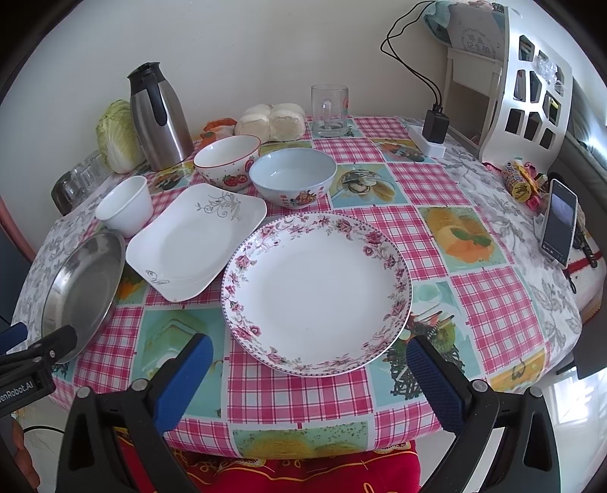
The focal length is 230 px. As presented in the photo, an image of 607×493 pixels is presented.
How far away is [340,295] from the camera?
9.11 inches

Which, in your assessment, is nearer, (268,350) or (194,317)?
(268,350)

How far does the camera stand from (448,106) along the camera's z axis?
1.710 feet

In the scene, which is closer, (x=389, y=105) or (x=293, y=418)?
(x=293, y=418)

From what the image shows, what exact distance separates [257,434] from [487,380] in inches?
8.92

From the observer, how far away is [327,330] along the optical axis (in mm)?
209

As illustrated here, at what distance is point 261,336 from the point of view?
20.2 cm

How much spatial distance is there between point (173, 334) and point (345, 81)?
2.364ft

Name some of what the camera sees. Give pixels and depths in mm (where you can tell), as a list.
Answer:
- strawberry-patterned bowl [228, 159]
- glass mug [329, 110]
- pale blue bowl [294, 180]: 314 mm
- phone [560, 224]
- round floral-rimmed plate [317, 292]: 234 mm
- red cushioned seat [288, 474]

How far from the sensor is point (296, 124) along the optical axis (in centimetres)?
42.0

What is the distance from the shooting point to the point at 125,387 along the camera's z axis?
6.72 inches

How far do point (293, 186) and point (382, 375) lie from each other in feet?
0.84

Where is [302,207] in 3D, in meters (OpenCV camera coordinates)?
(-0.007, -0.079, 0.302)

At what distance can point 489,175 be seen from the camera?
1.251 feet

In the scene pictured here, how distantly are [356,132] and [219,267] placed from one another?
1.502ft

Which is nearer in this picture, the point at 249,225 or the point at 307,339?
the point at 307,339

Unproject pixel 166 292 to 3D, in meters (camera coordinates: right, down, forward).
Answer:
(-0.150, 0.027, 0.214)

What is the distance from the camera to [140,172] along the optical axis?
46.7 cm
